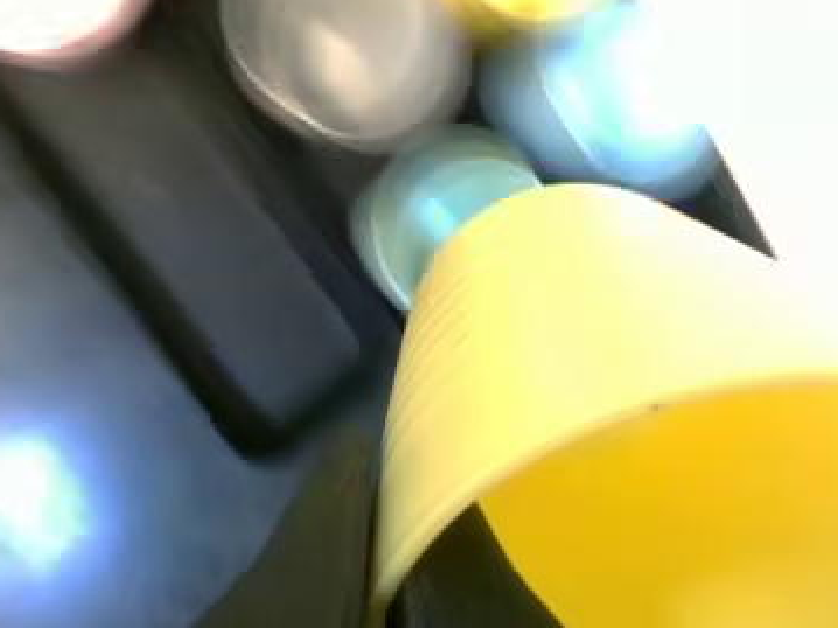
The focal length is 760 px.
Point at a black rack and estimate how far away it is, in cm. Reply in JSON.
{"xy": [173, 234], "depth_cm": 35.0}
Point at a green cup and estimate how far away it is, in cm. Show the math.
Position in the image: (435, 208)
Edges: (365, 268), (501, 140)
Size in pixels = √((501 − 365)² + (268 − 140)²) = 187 px
True size ≈ 7.8 cm
Depth = focal length × true size / size in pixels = 760 × 7.8 / 187 = 31.7 cm
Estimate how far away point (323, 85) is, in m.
0.303
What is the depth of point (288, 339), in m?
0.365
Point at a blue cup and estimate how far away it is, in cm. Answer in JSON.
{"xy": [617, 89], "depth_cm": 31.8}
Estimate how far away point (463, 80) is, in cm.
31.9
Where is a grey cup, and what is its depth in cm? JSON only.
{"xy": [348, 40], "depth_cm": 29.9}
